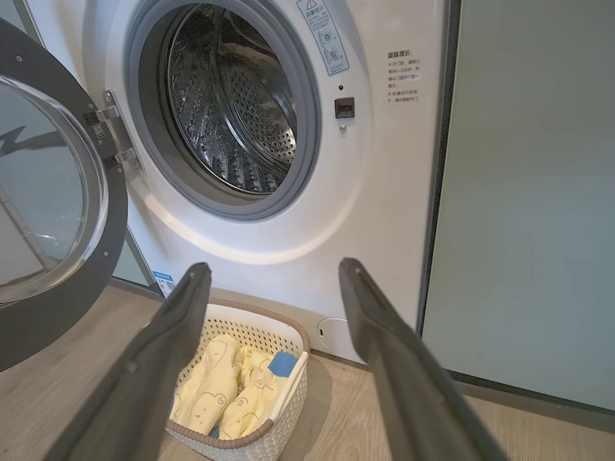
### Estimate the distance between the camera and the surface at <475, 87>. Roughly is fine.
~0.29 m.

### Estimate the distance between the camera and the surface at <539, 34>. Roughly is fine.
~0.26 m.

### Estimate the distance between the camera and the basket at <252, 442>. Roughly is fine.
~0.37 m.

### Estimate the distance between the camera and the surface at <573, 378>. Roughly is fine.
~0.43 m.

### Estimate the distance between the camera and the surface at <424, 53>. Roughly is fine.
~0.29 m.

### Estimate the distance between the camera and the surface at <369, 233>. Roughly is fine.
~0.42 m.

### What's the depth to the surface at <486, 84>? Roughly is fine.
~0.29 m.

